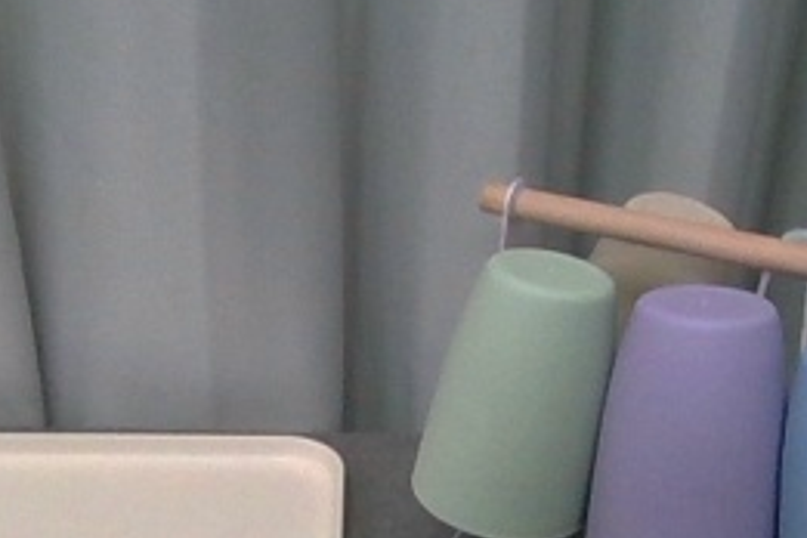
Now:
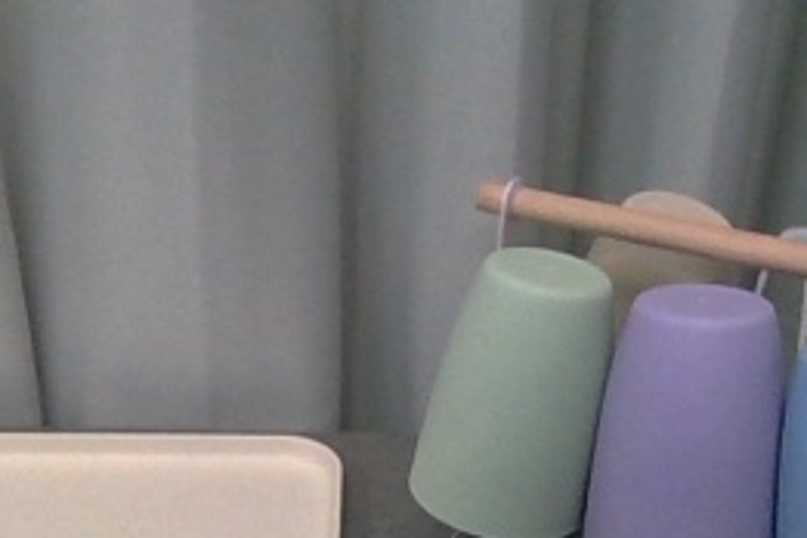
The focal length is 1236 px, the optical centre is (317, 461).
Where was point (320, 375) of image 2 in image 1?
[322, 375]
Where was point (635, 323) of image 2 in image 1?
[637, 324]
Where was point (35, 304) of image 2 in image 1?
[38, 304]
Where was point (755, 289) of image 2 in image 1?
[758, 290]
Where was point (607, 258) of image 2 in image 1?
[609, 259]
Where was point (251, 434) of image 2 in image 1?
[254, 434]
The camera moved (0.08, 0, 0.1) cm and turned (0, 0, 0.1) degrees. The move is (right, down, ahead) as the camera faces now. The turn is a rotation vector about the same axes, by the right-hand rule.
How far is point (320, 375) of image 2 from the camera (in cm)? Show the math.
In image 1: (322, 375)
Lens distortion: small
With the camera's turn undone = (322, 375) rotated by (0, 0, -0.1) degrees = (322, 375)
Shift in x = 322 - 320 = 2 px, too small to triangulate
Estimated depth: about 70.6 cm
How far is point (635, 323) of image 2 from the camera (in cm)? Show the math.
In image 1: (637, 324)
Lens distortion: small
With the camera's turn undone = (637, 324) rotated by (0, 0, -0.1) degrees = (637, 323)
Shift in x = 637 - 635 = 2 px, too small to triangulate
Estimated depth: about 46.8 cm
